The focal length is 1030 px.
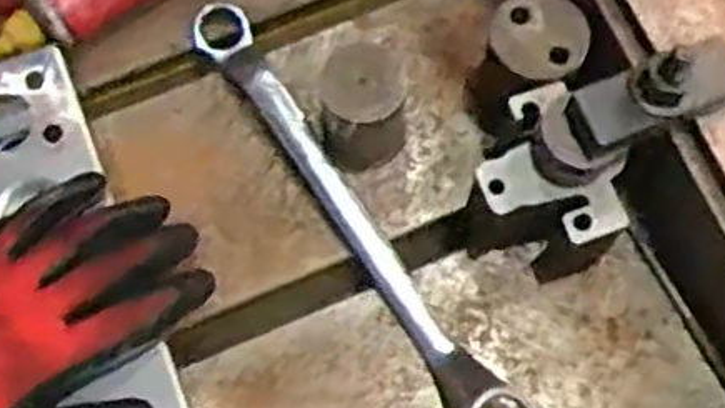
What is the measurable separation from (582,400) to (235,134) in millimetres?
235

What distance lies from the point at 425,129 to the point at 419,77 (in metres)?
0.032

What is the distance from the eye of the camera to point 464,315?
1.770 feet

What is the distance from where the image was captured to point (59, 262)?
0.477 metres

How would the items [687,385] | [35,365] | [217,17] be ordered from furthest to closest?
1. [217,17]
2. [687,385]
3. [35,365]

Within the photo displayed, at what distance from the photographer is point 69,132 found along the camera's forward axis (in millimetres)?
527

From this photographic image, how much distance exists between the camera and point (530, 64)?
508 mm

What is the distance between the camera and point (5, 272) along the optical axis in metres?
0.472

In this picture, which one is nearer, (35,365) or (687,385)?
(35,365)

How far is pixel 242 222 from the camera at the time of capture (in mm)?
554

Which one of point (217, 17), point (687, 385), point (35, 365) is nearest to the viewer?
point (35, 365)

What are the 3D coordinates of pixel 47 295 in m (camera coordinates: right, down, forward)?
(-0.143, 0.042, 0.468)

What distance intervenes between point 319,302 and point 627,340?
0.163 metres

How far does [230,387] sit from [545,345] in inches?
6.51

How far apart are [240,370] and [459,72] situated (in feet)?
0.683

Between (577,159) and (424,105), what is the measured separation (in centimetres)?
12.5

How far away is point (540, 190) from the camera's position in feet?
1.648

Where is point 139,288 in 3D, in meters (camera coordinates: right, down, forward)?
(-0.105, 0.040, 0.482)

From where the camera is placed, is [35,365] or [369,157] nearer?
[35,365]

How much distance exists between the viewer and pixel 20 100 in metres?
0.538

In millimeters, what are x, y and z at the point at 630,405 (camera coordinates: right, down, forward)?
(138, 104, 526)

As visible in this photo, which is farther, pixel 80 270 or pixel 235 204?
pixel 235 204

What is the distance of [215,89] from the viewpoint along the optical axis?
0.578 m
